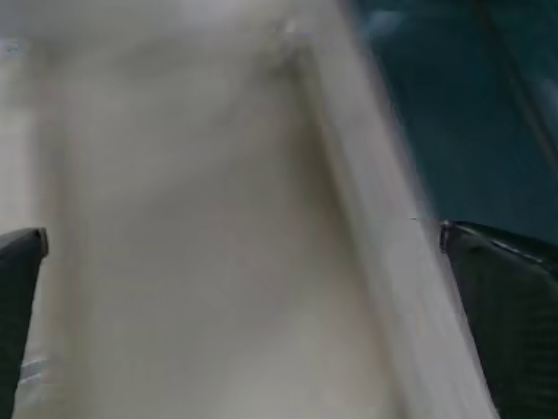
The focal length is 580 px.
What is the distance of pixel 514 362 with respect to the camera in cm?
8.3

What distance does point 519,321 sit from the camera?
81mm

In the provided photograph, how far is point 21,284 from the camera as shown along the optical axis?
0.086 metres

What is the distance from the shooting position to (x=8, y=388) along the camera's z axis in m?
0.081

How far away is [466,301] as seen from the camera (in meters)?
0.101

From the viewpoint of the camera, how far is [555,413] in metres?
0.074
